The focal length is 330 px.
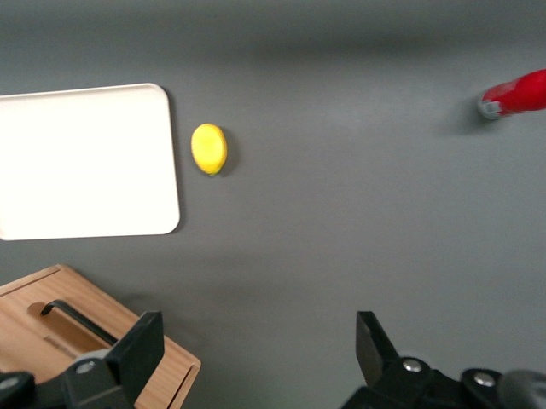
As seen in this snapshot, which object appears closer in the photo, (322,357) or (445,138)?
(445,138)

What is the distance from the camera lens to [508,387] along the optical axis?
8.7cm

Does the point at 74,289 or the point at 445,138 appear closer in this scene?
the point at 445,138

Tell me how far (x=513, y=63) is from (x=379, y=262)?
1.298 feet

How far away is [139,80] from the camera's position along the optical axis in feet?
1.897

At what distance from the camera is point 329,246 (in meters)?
0.598

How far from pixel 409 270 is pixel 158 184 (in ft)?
1.585

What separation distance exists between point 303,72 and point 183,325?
0.524 metres

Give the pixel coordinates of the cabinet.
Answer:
[162,362]

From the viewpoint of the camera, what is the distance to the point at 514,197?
22.12 inches

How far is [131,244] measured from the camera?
62.5 centimetres

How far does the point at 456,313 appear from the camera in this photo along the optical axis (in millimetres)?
599

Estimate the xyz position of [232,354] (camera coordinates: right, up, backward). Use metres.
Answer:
(-0.088, -0.296, -0.644)

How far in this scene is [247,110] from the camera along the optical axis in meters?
0.573

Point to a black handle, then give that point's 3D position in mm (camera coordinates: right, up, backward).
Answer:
(78, 318), at (-311, -178, -510)

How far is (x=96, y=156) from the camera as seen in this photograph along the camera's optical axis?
0.602m

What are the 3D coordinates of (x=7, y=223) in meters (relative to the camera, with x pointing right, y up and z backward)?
(-0.526, -0.037, -0.635)

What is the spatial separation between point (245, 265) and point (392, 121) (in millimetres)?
366
